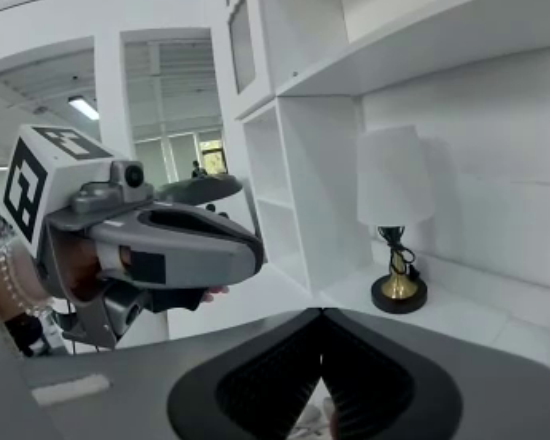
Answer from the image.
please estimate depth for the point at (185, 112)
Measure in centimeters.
Looks like 369.4 cm.
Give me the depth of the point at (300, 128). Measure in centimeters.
I'd estimate 51.7 cm.
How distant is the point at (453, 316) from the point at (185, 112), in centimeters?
That's roughly 423.4 cm.
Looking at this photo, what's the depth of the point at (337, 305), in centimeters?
The camera is 54.8 cm from the point at (337, 305).
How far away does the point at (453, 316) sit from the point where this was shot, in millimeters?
Depth: 388 mm.
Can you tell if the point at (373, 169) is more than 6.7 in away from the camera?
Yes.
